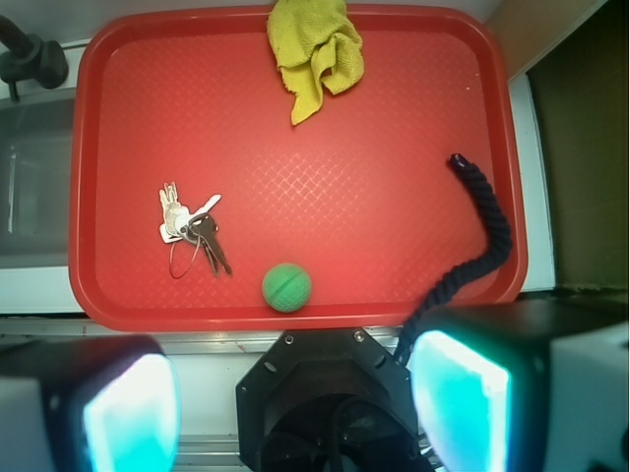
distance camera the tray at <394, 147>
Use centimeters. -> 33.7 cm
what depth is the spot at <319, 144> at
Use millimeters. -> 336 mm
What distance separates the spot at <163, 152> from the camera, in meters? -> 0.334 m
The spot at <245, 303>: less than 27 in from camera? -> Yes
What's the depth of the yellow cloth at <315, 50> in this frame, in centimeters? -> 32.7 cm
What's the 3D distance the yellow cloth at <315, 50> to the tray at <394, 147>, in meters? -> 0.129 m
